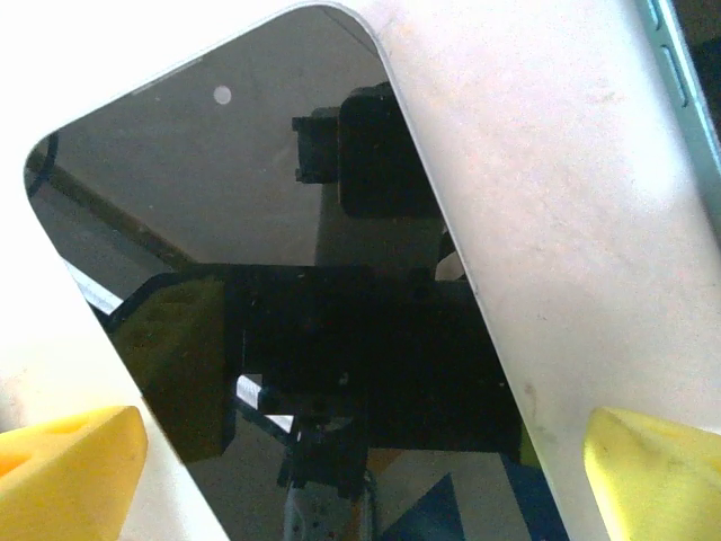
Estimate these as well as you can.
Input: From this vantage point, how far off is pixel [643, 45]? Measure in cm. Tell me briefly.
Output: Pixel [643, 45] sits 8.2 cm from the camera.
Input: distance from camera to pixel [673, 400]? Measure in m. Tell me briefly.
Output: From the viewpoint of this photo, pixel [673, 400] is 0.097 m away.
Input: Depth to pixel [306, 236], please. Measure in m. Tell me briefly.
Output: The estimated depth of pixel [306, 236] from the camera is 0.092 m.
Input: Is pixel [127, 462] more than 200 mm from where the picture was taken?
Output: no
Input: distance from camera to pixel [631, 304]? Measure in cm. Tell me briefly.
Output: From the lens, pixel [631, 304] is about 9.2 cm away.
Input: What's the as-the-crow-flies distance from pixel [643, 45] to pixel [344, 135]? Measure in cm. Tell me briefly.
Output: A string stretched from pixel [643, 45] to pixel [344, 135] would measure 5.8 cm.
